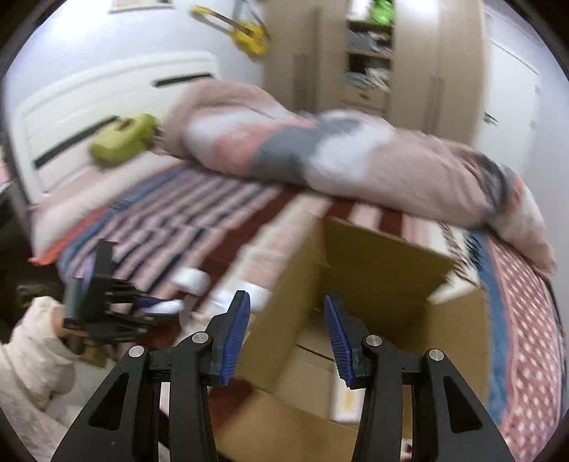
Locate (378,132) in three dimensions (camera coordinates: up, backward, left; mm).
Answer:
(449, -750, -386)

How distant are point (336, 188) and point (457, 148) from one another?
47.9 cm

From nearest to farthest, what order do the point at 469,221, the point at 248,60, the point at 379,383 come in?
the point at 379,383 → the point at 469,221 → the point at 248,60

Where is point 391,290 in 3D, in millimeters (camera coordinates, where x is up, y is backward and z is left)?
(-53, -219, -119)

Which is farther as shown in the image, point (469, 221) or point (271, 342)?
point (469, 221)

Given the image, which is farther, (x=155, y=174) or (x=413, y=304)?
(x=155, y=174)

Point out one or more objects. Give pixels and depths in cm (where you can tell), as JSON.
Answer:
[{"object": "wooden wardrobe", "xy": [377, 57]}, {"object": "green plush", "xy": [121, 140], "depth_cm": 61.0}, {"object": "white headboard", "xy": [89, 103]}]

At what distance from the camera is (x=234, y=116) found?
2.452ft

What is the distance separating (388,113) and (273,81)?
46.49 inches

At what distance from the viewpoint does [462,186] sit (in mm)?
435

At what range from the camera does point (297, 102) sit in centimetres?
186.3

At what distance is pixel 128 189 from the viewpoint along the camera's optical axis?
61.7cm

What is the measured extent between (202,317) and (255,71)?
7.682 feet

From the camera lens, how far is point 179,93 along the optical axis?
1054 mm

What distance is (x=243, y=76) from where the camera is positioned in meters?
1.624

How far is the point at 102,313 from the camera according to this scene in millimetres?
203

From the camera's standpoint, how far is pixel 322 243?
218 mm

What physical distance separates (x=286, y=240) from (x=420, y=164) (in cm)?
41.9
